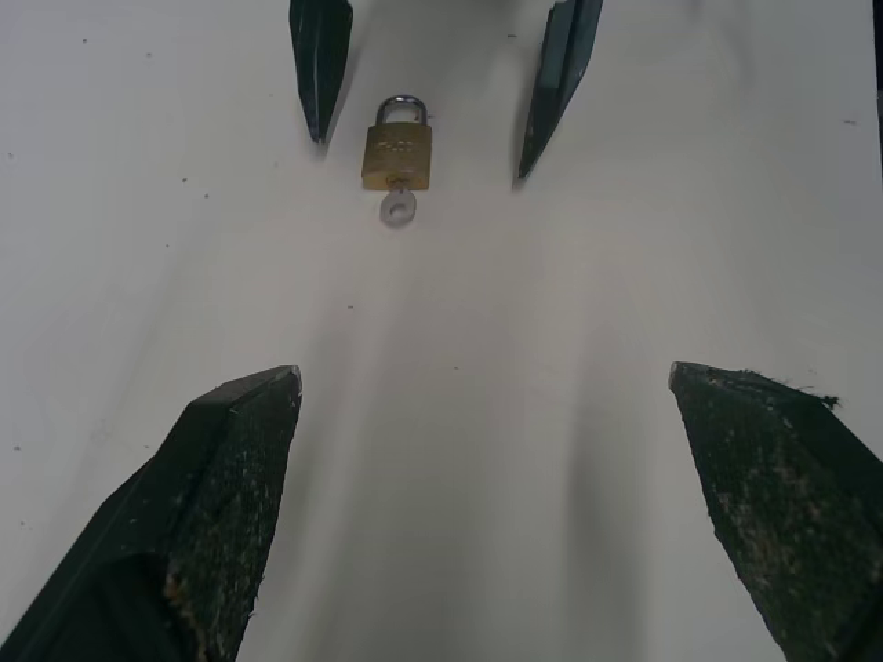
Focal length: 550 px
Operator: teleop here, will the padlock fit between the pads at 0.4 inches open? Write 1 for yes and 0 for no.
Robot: 0
